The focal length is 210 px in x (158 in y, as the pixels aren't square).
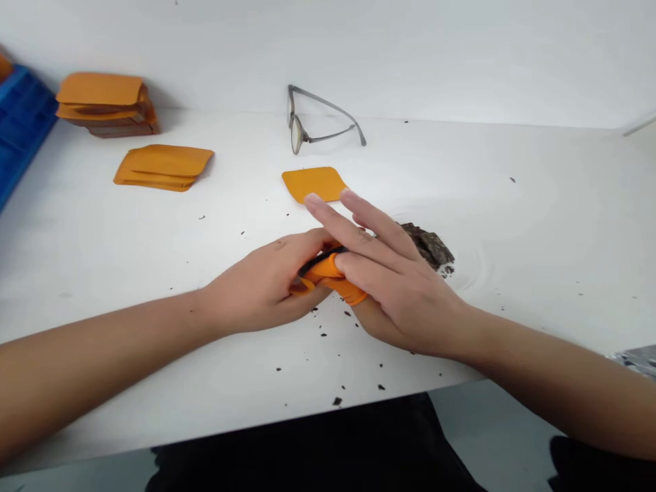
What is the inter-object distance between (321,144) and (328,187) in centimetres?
10.8

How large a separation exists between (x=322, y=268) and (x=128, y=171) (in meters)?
0.274

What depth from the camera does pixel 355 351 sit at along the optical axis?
196 mm

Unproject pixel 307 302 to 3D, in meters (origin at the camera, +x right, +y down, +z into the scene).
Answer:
(-0.015, 0.052, 0.149)

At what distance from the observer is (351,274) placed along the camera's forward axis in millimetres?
125

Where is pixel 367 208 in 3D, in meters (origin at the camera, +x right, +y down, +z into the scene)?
(0.025, -0.032, 0.139)

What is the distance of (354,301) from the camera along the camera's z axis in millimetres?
143

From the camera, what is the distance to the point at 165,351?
135 millimetres

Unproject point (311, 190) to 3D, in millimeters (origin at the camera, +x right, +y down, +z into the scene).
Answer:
(-21, -94, 269)

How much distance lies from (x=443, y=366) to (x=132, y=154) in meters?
0.450

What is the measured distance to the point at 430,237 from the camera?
25.8 cm

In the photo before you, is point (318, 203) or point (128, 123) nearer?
point (318, 203)

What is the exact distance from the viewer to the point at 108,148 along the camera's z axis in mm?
239

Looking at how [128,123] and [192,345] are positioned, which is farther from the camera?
[128,123]

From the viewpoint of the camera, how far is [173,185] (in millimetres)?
232

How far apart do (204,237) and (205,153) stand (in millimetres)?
150

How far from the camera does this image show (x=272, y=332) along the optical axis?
0.189 metres

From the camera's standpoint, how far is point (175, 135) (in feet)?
0.867

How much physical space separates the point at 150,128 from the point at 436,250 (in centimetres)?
40.3

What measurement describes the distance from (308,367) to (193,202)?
0.818 ft
